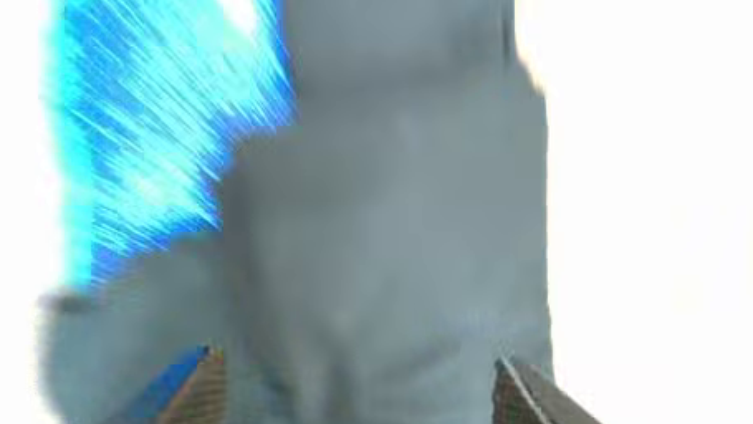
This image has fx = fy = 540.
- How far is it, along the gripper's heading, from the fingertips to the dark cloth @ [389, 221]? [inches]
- 7.9 in
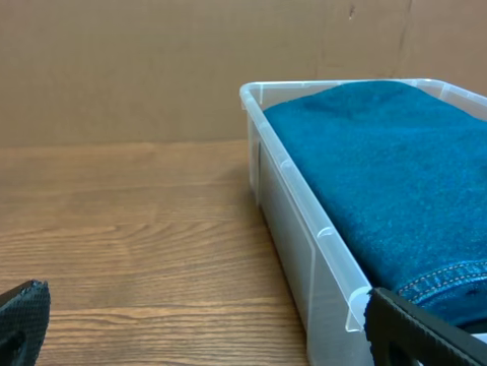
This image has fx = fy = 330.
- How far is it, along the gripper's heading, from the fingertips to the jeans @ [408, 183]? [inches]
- 6.1 in
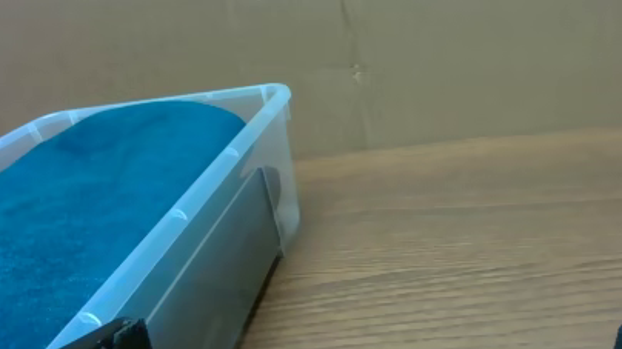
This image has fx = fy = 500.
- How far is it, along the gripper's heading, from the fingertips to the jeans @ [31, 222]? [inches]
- 7.7 in
